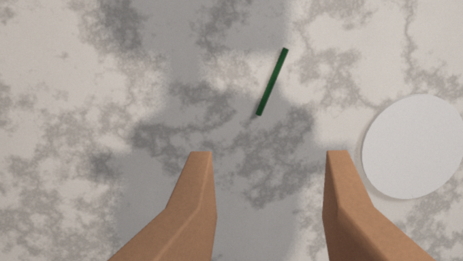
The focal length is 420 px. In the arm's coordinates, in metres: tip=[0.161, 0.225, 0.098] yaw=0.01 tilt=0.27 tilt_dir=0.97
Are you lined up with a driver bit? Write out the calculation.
Driver bit: pixel (272, 81)
Where the gripper would land: (225, 61)
Gap right in the image ≈ 0.032 m
Gap up in the image ≈ -0.014 m
Image right, in the arm's axes = (cos(yaw), sin(yaw)) = (cos(0.01), sin(0.01)) = (1.000, 0.010)
Image up, in the arm's axes = (-sin(yaw), cos(yaw)) = (-0.010, 1.000)
Move = gap right · image right + gap up · image up = 0.032 · (1.000, 0.010) + (-0.014) · (-0.010, 1.000) = (0.032, -0.014) m
Goal = tip + move = (0.161, 0.225) + (0.032, -0.014) = (0.193, 0.211) m
Length of the move = √(0.032² + (-0.014)²) = 0.035 m
Lined up (within 0.02 m)? 0.035 ≥ 0.02, so no
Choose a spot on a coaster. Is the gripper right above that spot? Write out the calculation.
Coaster: pixel (412, 146)
Where the gripper would land: (225, 61)
Gap right in the image ≈ 0.141 m
Gap up in the image ≈ -0.070 m
Image right, in the arm's axes = (cos(yaw), sin(yaw)) = (cos(0.01), sin(0.01)) = (1.000, 0.010)
Image up, in the arm's axes = (-sin(yaw), cos(yaw)) = (-0.010, 1.000)
Move = gap right · image right + gap up · image up = 0.141 · (1.000, 0.010) + (-0.070) · (-0.010, 1.000) = (0.142, -0.069) m
Goal = tip + move = (0.161, 0.225) + (0.142, -0.069) = (0.303, 0.156) m
Length of the move = √(0.142² + (-0.069)²) = 0.158 m
Lined up (within 0.02 m)? 0.158 ≥ 0.02, so no
